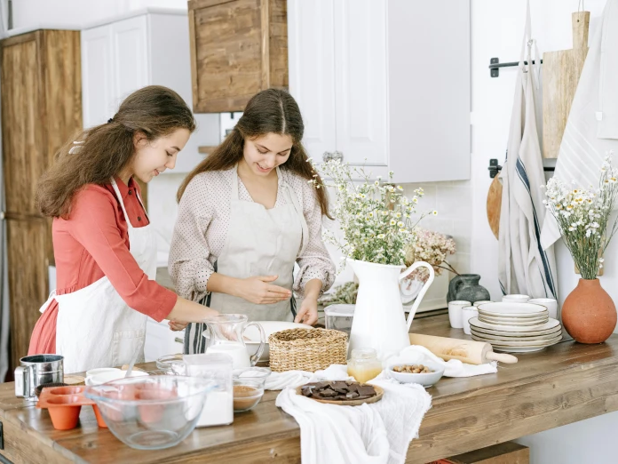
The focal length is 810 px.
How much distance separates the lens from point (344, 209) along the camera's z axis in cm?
232

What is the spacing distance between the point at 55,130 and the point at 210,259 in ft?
8.99

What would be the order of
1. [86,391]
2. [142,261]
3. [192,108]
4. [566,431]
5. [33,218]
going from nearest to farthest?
1. [86,391]
2. [142,261]
3. [566,431]
4. [192,108]
5. [33,218]

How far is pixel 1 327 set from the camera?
222 inches

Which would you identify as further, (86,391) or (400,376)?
(400,376)

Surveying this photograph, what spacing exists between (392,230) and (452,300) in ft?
2.80

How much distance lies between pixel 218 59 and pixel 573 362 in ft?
7.43

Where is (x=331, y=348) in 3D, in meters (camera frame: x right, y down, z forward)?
(0.06, 0.32, 2.24)

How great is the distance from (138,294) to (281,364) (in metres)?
0.44

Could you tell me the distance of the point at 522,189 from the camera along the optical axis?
301 cm

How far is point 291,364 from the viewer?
2223mm

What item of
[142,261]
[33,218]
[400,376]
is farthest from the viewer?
[33,218]

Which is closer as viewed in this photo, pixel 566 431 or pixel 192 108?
pixel 566 431

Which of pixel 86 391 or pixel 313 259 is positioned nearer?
pixel 86 391

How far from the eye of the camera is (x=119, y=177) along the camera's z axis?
7.99 ft

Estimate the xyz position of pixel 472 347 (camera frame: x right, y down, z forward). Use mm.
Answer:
(480, 337, 2381)

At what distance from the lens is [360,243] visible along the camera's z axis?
90.3 inches

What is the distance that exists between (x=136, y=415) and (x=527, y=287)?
1817 millimetres

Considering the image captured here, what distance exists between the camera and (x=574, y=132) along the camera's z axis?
284 centimetres

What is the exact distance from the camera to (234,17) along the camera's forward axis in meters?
3.76

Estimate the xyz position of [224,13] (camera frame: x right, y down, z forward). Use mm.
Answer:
(-400, -1029, 3836)

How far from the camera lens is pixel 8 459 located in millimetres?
2090

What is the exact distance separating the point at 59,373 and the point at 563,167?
6.01 feet
